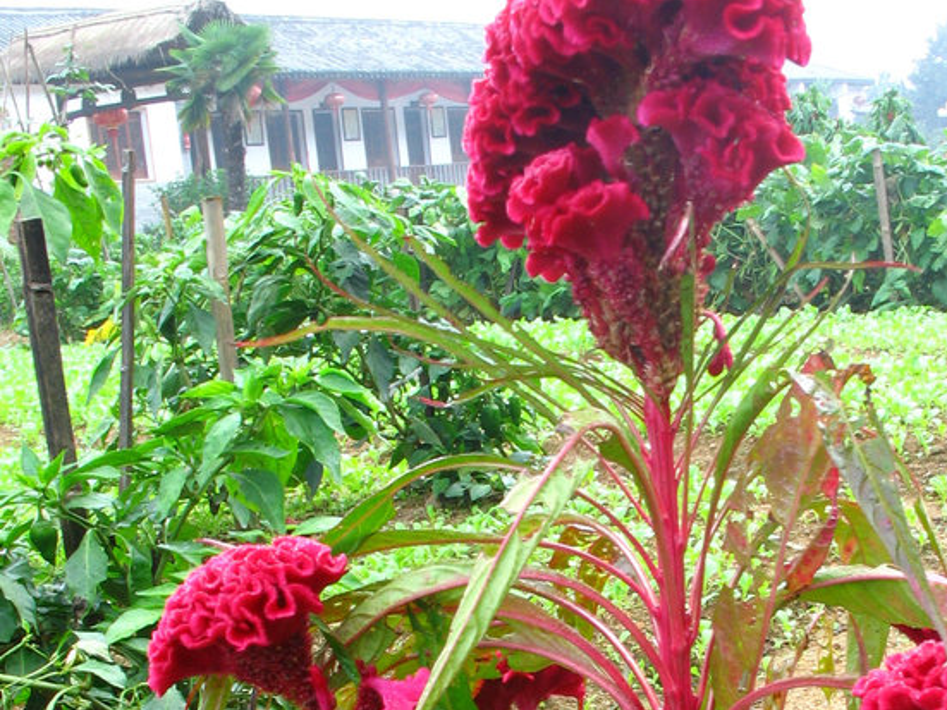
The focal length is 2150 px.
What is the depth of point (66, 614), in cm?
255.7
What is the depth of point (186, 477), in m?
2.54
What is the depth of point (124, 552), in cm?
259.3
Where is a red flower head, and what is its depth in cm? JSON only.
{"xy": [633, 114], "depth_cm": 123.8}
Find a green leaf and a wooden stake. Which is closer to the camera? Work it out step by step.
Green leaf: at (499, 578), depth ≈ 108.7 cm
Wooden stake: at (47, 355), depth ≈ 272.2 cm
Comparison: 108.7 < 272.2
Answer: green leaf
